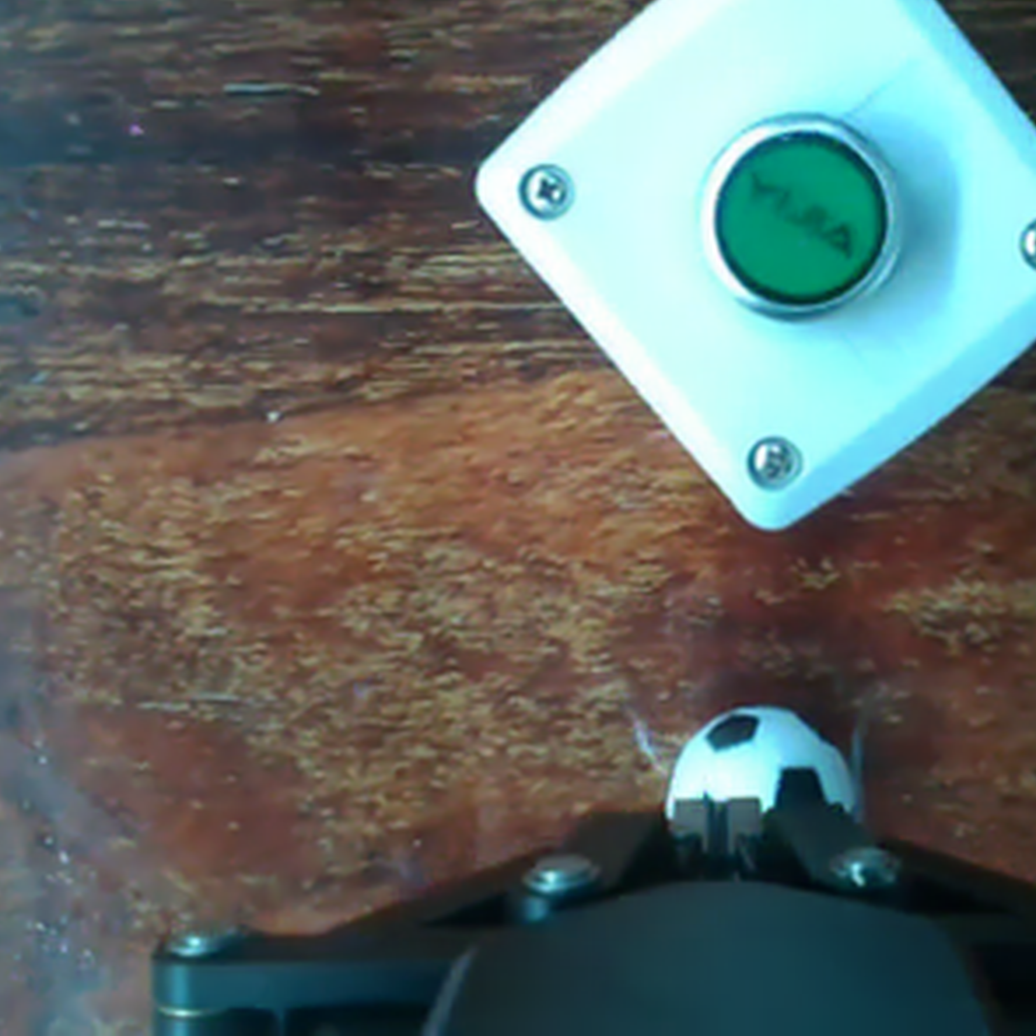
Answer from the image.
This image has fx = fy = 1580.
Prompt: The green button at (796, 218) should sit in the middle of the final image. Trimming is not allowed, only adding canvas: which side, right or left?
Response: right

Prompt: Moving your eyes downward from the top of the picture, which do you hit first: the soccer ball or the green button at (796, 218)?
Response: the green button

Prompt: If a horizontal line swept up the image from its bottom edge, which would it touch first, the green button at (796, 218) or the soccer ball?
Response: the soccer ball

